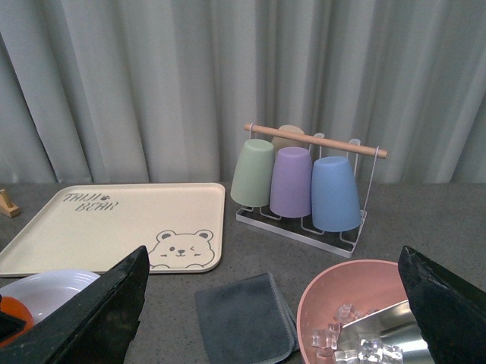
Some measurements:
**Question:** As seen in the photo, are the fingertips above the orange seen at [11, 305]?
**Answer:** yes

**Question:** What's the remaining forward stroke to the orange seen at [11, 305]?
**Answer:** 16.3 centimeters

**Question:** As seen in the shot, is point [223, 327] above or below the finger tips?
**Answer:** below

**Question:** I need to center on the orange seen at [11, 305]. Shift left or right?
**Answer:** left

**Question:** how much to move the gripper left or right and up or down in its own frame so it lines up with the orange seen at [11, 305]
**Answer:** left: 28.8 centimeters, then down: 23.6 centimeters

